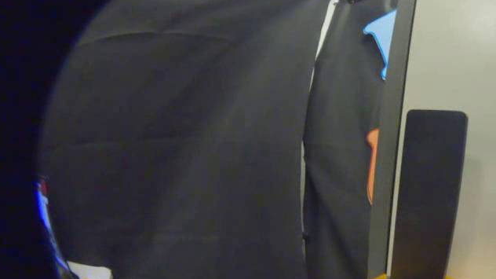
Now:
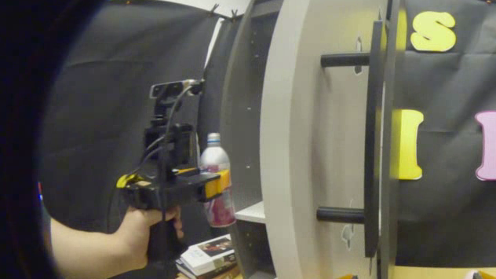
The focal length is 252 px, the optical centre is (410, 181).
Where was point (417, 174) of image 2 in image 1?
out of view
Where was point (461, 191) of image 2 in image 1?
out of view
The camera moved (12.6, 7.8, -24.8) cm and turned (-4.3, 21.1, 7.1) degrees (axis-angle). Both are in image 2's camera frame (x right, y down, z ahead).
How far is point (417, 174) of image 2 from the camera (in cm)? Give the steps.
Match in image 1: out of view, so can't triangulate
Depth by eye ≈ 84.5 cm
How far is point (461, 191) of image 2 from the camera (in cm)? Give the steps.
Match in image 1: out of view, so can't triangulate
Depth by eye ≈ 84.2 cm
